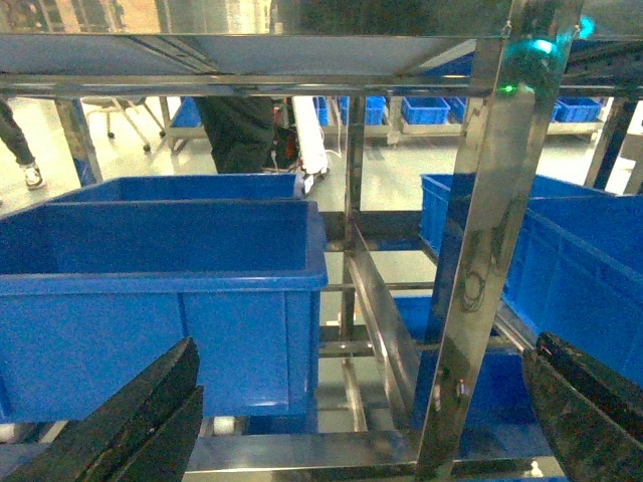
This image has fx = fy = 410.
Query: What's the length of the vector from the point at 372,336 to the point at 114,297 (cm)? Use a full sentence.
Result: The distance of the point at 372,336 from the point at 114,297 is about 41.3 cm.
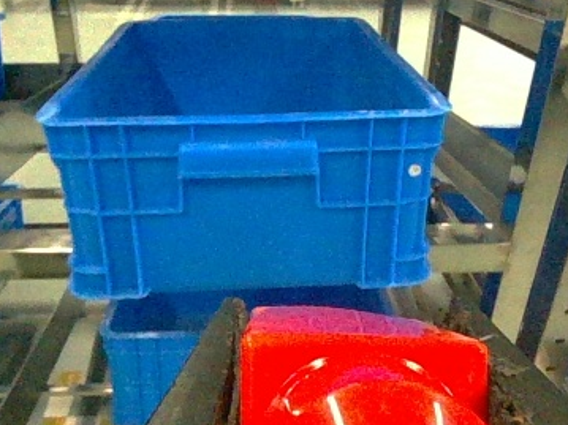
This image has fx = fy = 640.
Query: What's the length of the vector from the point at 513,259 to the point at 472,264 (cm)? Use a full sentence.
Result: The distance of the point at 513,259 from the point at 472,264 is about 4.5 cm.
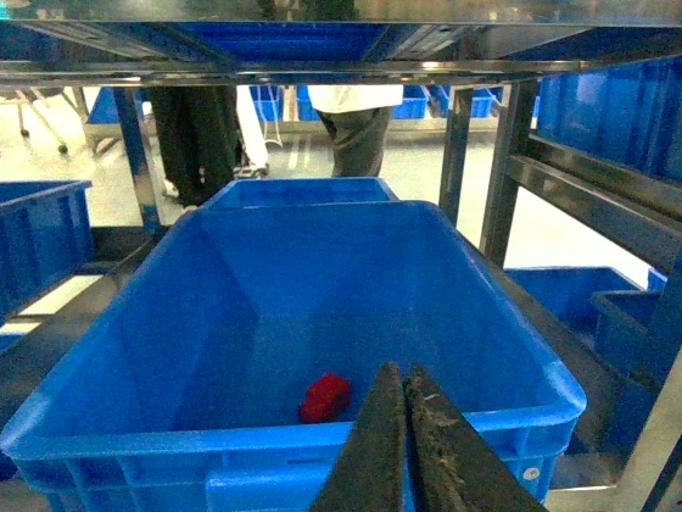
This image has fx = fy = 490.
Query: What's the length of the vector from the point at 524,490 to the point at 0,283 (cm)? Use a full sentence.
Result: The distance of the point at 524,490 from the point at 0,283 is about 90.2 cm.
